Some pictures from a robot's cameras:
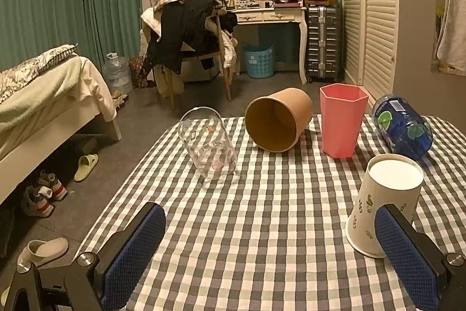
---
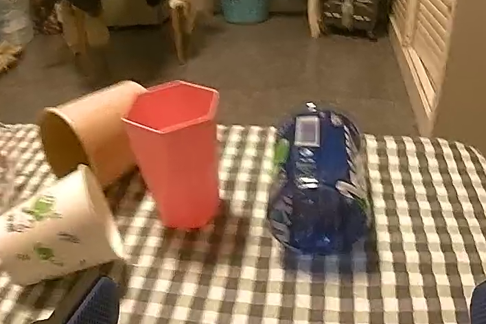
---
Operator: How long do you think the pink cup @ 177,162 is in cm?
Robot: Roughly 10.8 cm
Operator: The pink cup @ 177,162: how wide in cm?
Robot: Roughly 5.7 cm
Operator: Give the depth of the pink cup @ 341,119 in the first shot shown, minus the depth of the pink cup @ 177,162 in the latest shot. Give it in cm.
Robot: 5.6 cm
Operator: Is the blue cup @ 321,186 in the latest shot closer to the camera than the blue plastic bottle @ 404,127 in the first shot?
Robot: Yep
